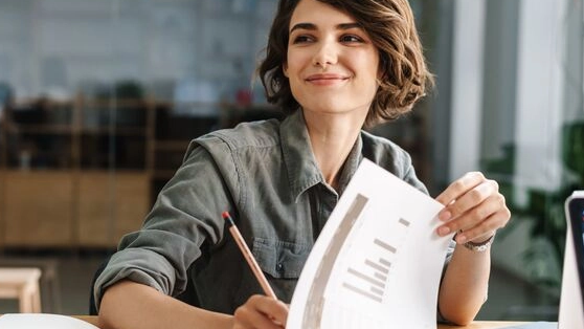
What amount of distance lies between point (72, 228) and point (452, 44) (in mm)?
2329

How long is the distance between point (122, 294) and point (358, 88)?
0.59 m

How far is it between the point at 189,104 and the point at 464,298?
3770mm

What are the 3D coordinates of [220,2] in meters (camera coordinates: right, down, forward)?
(-0.40, -0.89, 5.11)

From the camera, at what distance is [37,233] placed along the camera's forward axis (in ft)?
17.0

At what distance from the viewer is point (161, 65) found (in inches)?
202

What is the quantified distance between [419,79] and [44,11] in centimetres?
358

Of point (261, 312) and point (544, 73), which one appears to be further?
point (544, 73)

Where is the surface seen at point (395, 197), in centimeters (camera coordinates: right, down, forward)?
(13, 4, 116)

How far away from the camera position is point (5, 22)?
490 cm

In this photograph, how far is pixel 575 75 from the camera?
467 cm

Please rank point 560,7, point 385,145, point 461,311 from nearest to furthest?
point 461,311 → point 385,145 → point 560,7

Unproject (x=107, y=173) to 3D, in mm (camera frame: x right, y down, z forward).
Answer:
(-1042, 50, 5194)

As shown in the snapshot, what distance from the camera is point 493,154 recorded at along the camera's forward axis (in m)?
4.90

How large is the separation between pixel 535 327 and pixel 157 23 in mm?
3880

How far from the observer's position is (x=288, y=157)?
169 centimetres

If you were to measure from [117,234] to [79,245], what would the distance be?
0.74 ft

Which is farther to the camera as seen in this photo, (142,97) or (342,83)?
(142,97)

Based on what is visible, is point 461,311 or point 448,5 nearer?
point 461,311

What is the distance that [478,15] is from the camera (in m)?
4.85

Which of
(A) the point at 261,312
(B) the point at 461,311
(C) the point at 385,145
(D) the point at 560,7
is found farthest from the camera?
(D) the point at 560,7

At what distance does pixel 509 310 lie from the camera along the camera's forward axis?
497 cm

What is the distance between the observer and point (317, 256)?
1.07 m
